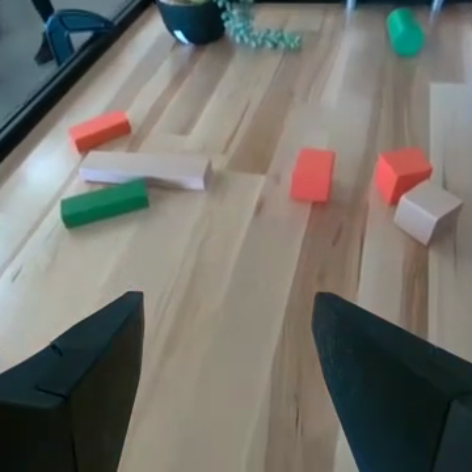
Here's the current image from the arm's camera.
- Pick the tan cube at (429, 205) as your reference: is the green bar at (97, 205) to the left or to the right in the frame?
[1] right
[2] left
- 2
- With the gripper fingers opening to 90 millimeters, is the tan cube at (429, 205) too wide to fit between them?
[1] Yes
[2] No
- 2
